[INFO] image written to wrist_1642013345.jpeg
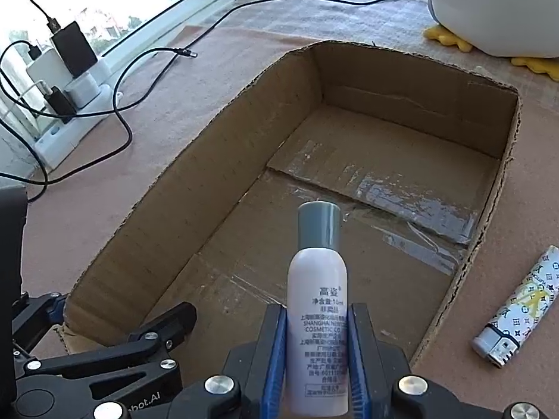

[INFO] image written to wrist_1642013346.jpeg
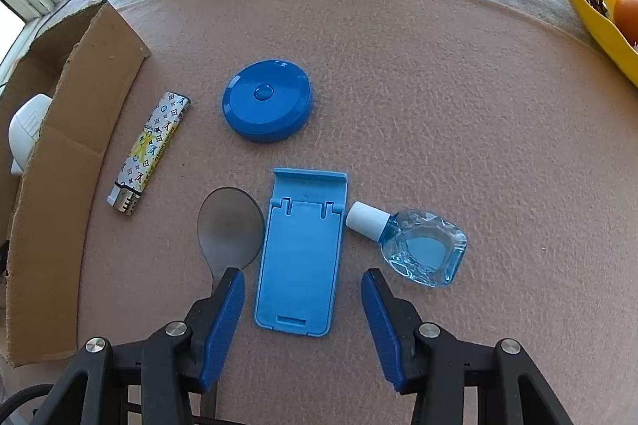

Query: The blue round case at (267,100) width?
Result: 4.8 centimeters
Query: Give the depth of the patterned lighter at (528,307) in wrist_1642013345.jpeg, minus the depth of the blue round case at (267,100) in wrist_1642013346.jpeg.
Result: 3.1 centimeters
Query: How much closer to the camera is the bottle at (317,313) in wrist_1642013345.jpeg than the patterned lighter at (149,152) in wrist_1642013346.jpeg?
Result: 4.3 centimeters
